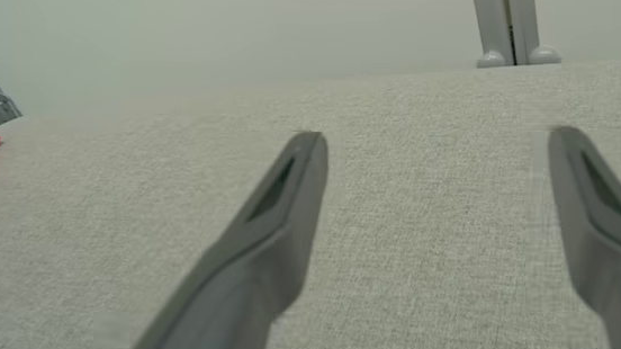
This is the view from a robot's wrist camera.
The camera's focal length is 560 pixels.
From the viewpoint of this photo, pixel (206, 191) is 37.5 centimeters away.
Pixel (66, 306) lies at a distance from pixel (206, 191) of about 9.6 centimeters.
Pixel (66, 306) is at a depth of 33.0 centimeters.
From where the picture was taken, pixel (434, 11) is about 69.5 centimeters away.
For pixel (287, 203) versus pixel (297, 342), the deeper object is pixel (297, 342).
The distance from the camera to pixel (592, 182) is 8.8 centimeters.
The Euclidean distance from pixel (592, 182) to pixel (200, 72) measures 90.0 centimeters.
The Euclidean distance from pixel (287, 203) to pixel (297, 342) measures 17.1 centimeters.
